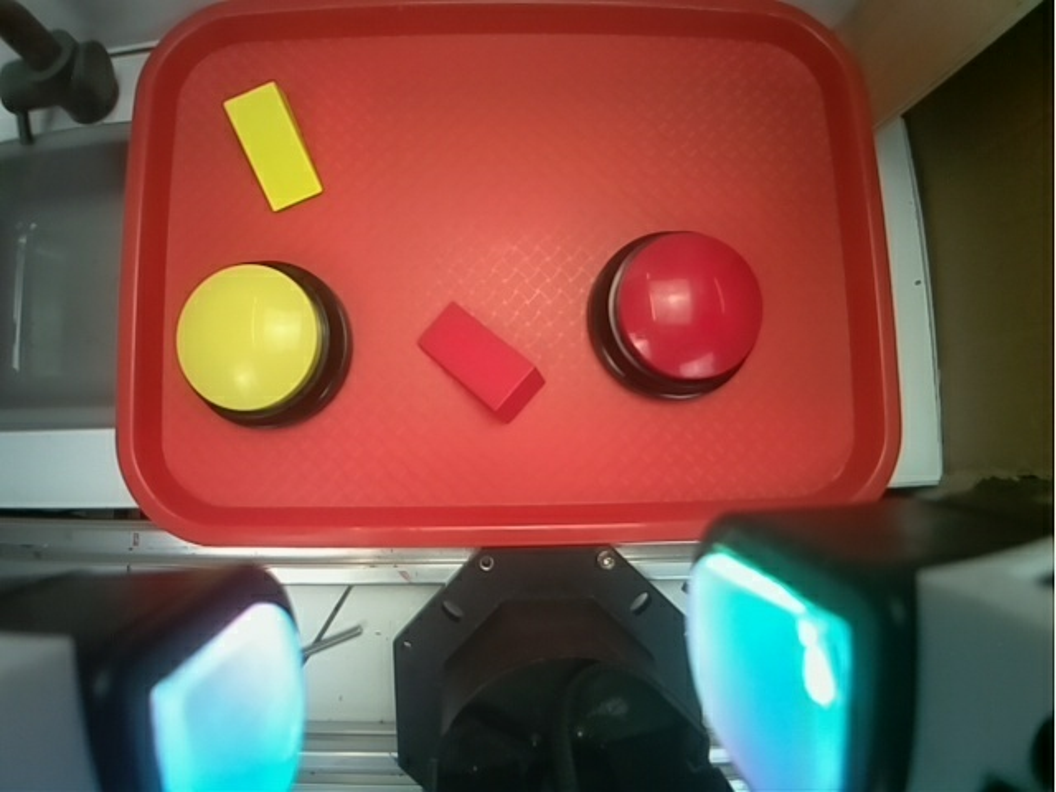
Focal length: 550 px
Which side of the yellow button at x=253, y=337 do I nudge, right or left, so it ends up closer to the middle of the image?
=> Left.
If the image were cropped to keep only x >= width / 2, would the yellow button at x=253, y=337 be cut out?
=> Yes.
From the camera's view, which side of the red button at x=680, y=311 should you push, left or right, to slide it away from the red wedge?
=> Left.
Someone behind the camera is looking at the red wedge. Which way should they turn their head to see the red button at x=680, y=311, right or left?
=> Right.
